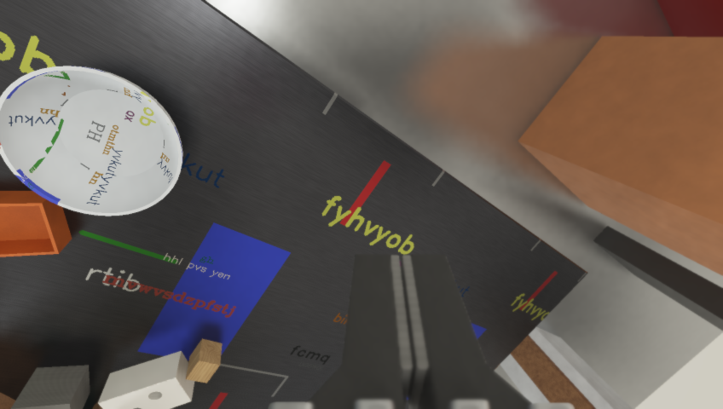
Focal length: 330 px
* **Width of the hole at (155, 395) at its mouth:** 1.3 cm
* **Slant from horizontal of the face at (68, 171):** 54 degrees
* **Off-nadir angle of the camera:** 32 degrees
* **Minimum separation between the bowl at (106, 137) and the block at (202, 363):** 18.9 cm
